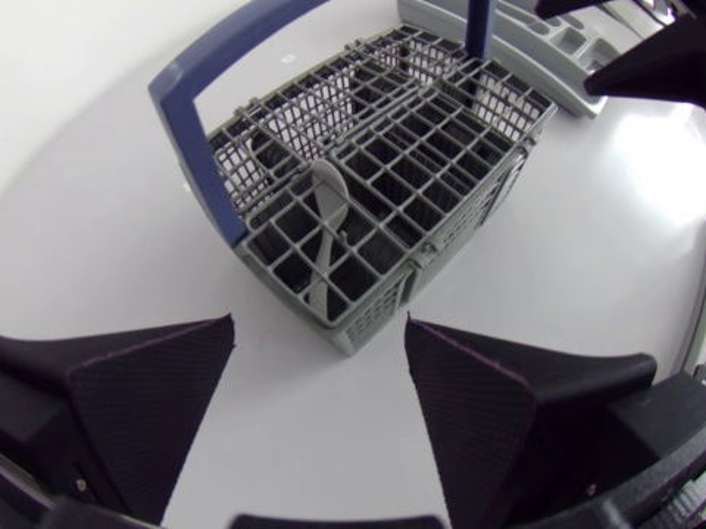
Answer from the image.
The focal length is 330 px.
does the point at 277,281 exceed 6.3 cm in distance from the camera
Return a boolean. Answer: true
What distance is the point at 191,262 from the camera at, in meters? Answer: Estimated at 0.29 m.
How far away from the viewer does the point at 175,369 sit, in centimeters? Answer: Somewhere near 7 cm.
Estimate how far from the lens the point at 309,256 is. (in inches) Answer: I'd estimate 6 in.
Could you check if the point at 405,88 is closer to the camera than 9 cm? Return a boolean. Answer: false
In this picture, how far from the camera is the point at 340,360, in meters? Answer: About 0.25 m.
